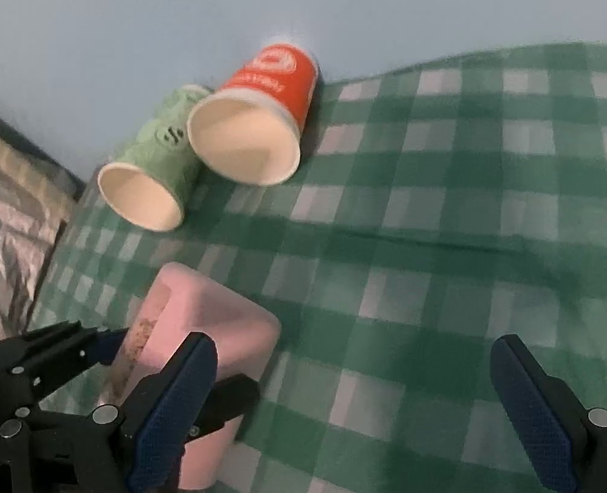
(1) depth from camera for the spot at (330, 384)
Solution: 188 millimeters, roughly.
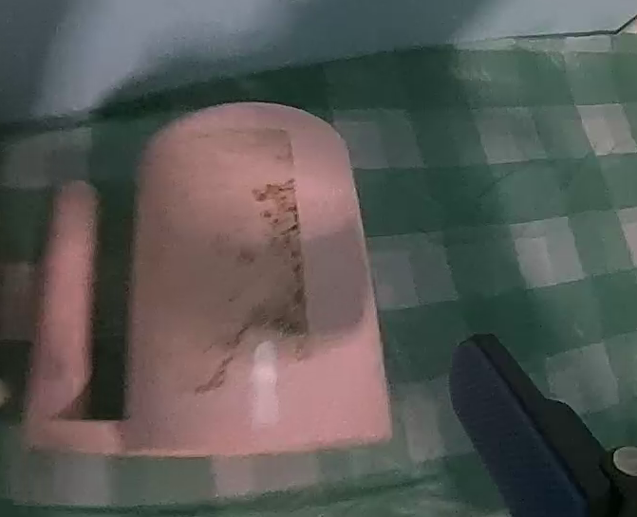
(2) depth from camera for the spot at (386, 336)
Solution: 222 millimeters, roughly.
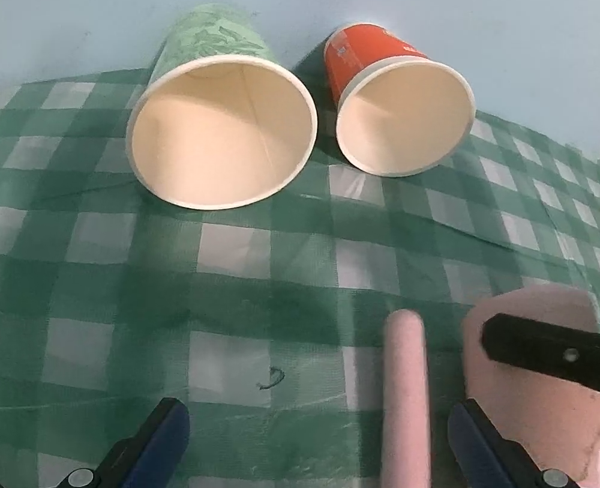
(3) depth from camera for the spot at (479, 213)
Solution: 246 millimeters, roughly.
